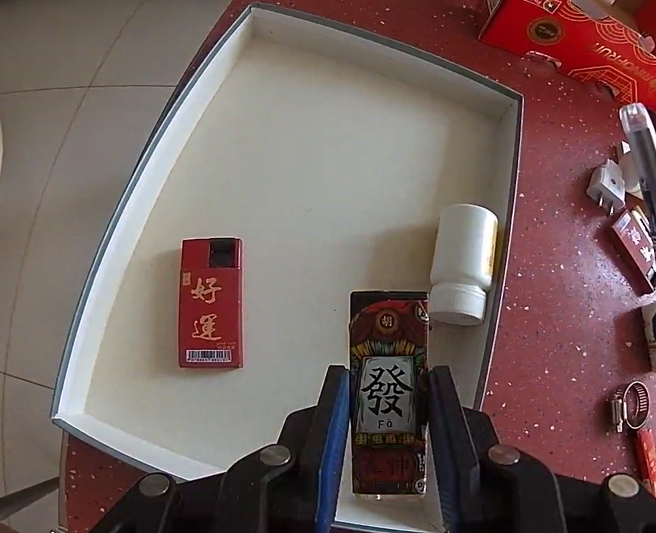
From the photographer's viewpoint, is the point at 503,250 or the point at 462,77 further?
the point at 462,77

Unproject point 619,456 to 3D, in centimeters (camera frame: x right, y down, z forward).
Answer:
(21.6, 14.6, 22.0)

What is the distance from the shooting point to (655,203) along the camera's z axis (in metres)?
0.09

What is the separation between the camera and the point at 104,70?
0.90m

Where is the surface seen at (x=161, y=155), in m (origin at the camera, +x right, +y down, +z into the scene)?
(-0.103, -0.066, 0.223)

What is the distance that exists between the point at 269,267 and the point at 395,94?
0.15m

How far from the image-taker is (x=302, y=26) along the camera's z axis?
0.25 m

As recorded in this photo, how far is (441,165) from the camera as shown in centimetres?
25.9

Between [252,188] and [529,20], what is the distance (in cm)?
27.1

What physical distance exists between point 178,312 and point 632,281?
1.094 feet

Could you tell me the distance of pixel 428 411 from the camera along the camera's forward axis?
4.46 inches

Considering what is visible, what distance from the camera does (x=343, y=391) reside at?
0.355ft

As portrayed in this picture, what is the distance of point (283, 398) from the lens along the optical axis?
8.22 inches

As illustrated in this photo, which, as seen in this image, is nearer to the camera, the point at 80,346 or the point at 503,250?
the point at 80,346

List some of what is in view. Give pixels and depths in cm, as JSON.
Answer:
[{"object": "hose clamp", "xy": [628, 405], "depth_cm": 23.3}, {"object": "white tray", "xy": [280, 27], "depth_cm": 25.8}, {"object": "dark patterned card box", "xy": [390, 394], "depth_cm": 11.6}, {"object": "white bottle", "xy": [464, 263], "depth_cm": 20.6}]

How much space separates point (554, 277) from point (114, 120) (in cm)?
100.3

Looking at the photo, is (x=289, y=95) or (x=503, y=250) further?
(x=289, y=95)

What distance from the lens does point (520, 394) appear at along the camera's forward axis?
22.8 centimetres
